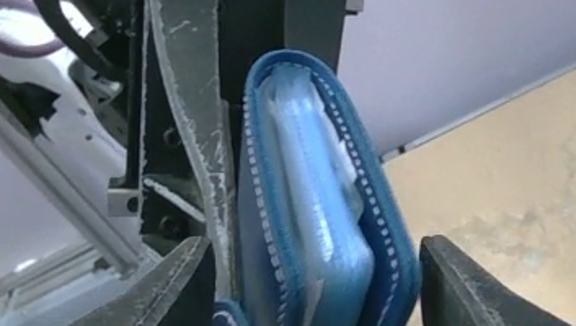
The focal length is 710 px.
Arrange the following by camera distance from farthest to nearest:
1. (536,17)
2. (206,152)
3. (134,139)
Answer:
(536,17)
(134,139)
(206,152)

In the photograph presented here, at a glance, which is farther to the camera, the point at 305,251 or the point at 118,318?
the point at 305,251

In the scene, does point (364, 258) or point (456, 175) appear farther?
point (456, 175)

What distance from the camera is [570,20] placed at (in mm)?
792

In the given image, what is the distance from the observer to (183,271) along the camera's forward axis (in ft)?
0.393

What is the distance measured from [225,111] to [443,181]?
55.4 centimetres

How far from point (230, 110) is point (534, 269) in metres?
0.445

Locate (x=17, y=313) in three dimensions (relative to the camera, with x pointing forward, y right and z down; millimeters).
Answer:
(987, -371, 208)

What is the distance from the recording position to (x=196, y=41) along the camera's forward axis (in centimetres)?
21.8

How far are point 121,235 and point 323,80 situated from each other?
774 millimetres

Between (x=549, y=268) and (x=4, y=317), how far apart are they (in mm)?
750

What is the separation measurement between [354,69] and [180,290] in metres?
0.717

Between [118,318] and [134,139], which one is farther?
[134,139]

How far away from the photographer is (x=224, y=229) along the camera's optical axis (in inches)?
7.40

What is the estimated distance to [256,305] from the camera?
0.153m

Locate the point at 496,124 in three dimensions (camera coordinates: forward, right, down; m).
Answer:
(0.755, 0.225, -0.041)

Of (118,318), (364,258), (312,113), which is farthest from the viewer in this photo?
(312,113)

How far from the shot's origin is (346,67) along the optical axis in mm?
808

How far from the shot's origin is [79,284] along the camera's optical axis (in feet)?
3.180

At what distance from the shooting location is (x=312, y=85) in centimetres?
16.1

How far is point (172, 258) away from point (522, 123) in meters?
0.664

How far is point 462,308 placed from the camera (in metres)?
0.101

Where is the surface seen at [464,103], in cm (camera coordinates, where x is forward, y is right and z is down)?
(84.2, 21.1, -7.1)
